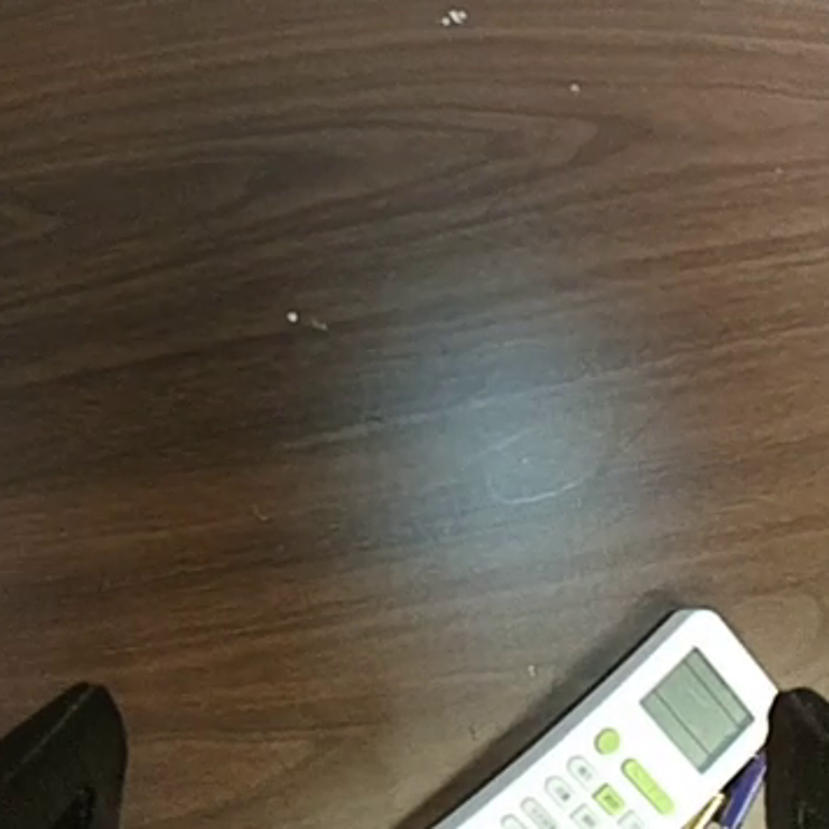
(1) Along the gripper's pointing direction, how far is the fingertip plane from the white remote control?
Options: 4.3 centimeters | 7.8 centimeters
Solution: 7.8 centimeters
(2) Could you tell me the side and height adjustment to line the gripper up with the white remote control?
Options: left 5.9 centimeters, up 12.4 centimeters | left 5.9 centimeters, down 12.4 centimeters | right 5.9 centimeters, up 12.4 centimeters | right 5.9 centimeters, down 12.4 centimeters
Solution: right 5.9 centimeters, down 12.4 centimeters
